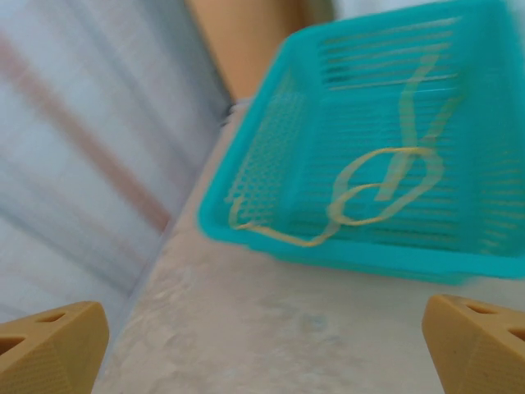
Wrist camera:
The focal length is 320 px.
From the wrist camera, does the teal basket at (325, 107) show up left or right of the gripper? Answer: Right.
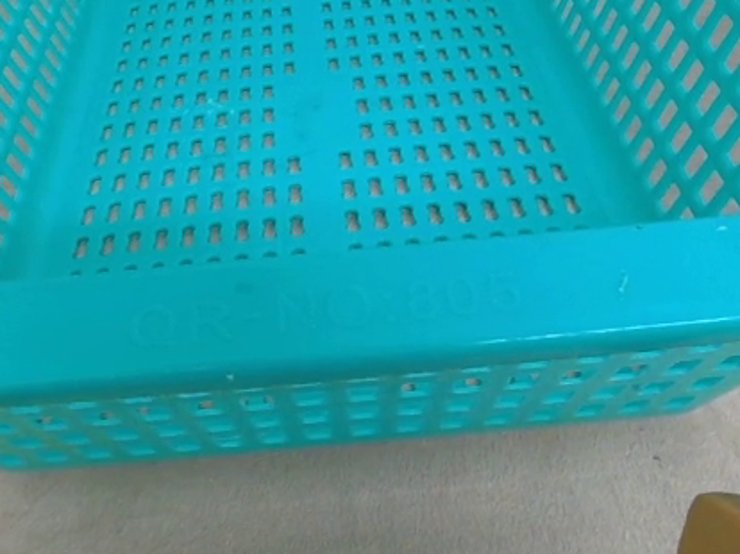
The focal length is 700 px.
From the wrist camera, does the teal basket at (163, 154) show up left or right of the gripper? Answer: Left.
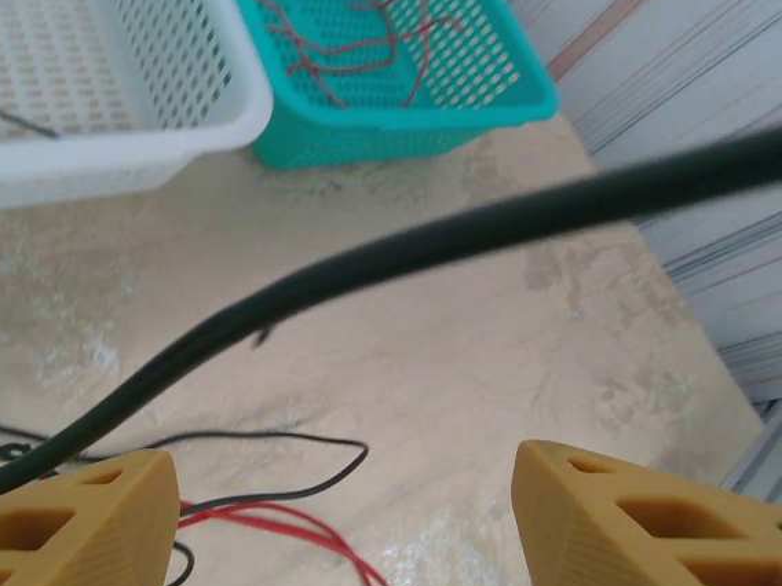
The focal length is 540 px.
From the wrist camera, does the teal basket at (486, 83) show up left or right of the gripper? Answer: Right.
